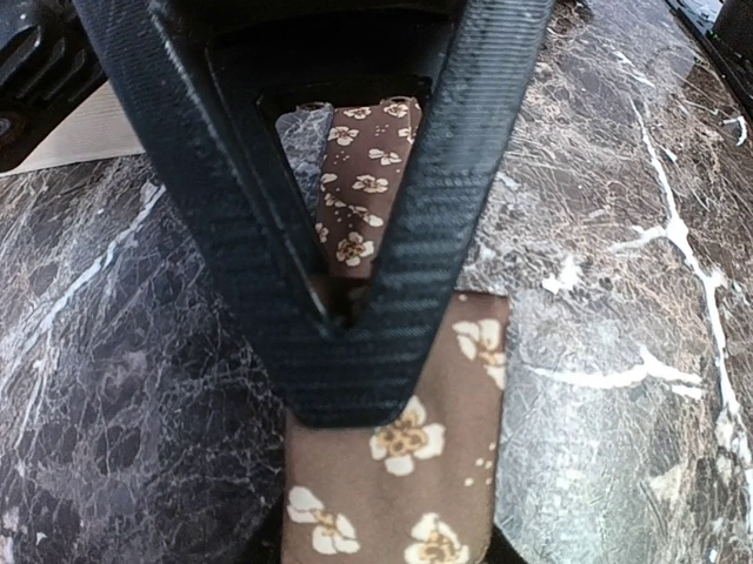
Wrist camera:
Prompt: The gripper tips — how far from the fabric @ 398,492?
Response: 0.048 metres.

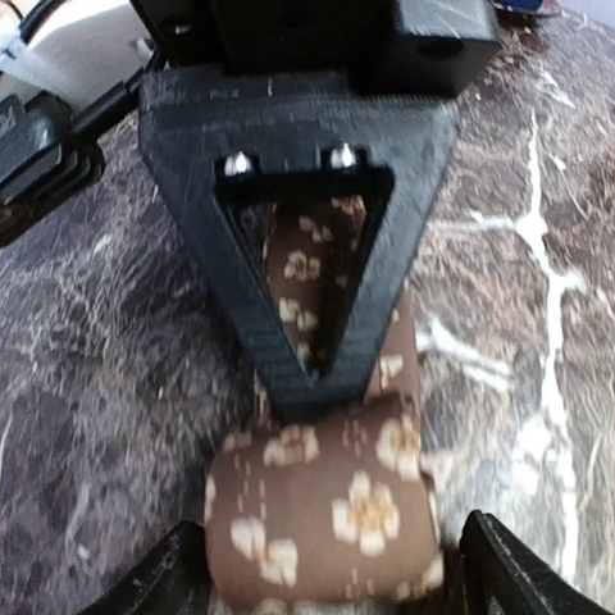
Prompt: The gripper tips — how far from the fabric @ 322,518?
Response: 0.036 metres.

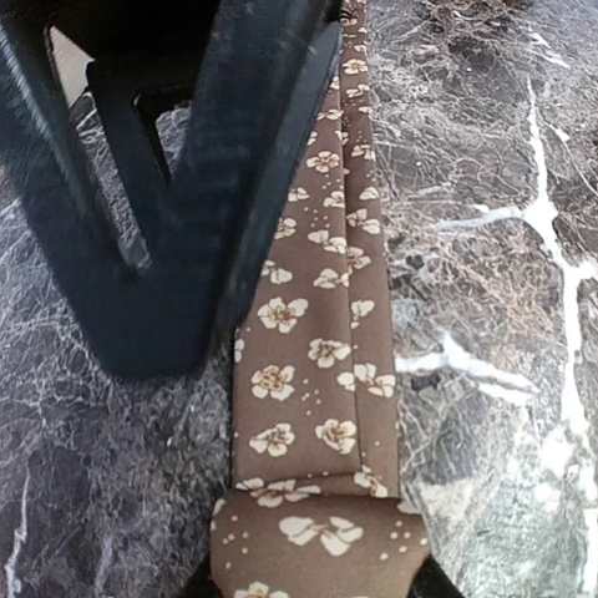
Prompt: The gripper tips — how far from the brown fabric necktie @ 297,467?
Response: 0.016 metres.

